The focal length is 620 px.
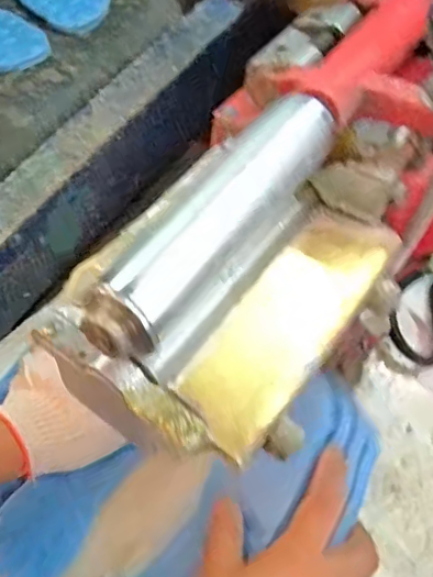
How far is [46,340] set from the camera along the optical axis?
0.301 m

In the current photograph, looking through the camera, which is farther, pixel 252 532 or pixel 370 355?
pixel 370 355

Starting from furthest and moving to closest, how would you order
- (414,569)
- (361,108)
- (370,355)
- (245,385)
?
(370,355)
(414,569)
(361,108)
(245,385)

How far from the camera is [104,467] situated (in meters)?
0.456

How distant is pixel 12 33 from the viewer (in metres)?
0.580

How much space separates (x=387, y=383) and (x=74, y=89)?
14.73 inches

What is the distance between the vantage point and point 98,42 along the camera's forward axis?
0.588 metres

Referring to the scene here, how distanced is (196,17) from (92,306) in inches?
18.07

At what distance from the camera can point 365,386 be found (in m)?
0.530

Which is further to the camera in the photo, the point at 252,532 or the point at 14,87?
the point at 14,87

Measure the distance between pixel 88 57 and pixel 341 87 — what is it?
313mm

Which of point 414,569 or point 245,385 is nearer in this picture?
point 245,385

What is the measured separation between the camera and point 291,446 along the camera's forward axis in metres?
0.300

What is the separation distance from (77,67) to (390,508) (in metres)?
0.454

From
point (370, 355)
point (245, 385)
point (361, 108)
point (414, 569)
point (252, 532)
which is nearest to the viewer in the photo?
point (245, 385)

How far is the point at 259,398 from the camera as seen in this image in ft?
0.966

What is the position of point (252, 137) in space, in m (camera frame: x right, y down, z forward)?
(0.016, -0.076, 0.317)

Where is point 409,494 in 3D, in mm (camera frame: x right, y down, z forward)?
(135, 148, 494)

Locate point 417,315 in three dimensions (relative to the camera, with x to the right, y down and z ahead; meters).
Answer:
(0.163, 0.021, 0.567)

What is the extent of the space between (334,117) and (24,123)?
0.292 m

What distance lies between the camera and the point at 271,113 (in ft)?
1.068

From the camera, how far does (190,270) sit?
0.902ft

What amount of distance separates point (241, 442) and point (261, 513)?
5.49 inches
